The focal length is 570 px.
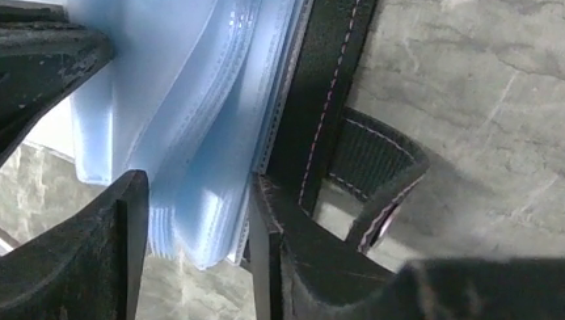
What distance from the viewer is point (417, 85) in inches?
5.17

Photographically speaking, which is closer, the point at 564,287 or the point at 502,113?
the point at 564,287

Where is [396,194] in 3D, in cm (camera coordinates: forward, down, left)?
(13.4, 0.8, -2.5)

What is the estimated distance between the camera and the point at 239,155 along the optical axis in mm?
153

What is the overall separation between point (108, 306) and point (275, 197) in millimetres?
41

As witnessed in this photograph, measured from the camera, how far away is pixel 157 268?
0.207m

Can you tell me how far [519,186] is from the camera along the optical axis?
0.130m

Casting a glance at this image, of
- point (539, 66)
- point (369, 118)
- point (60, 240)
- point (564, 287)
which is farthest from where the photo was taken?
point (369, 118)

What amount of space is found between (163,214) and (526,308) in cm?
13.7

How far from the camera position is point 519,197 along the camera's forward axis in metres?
0.131

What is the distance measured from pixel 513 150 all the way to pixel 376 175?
31 mm

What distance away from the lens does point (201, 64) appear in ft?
0.473

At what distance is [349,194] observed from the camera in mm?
151

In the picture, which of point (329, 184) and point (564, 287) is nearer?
point (564, 287)

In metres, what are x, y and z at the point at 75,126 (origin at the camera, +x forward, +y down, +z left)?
(0.179, -0.011, 0.068)

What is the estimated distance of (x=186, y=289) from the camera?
0.203 metres

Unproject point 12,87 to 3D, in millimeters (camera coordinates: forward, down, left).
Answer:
(140, -19, 70)

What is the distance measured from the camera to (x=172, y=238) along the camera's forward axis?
167 millimetres

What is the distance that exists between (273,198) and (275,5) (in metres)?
0.046

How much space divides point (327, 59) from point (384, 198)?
0.035 m

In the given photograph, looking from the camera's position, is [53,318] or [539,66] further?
[539,66]

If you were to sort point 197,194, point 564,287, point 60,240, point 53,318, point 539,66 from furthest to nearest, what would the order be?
point 197,194, point 539,66, point 60,240, point 53,318, point 564,287

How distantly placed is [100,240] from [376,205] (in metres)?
0.066
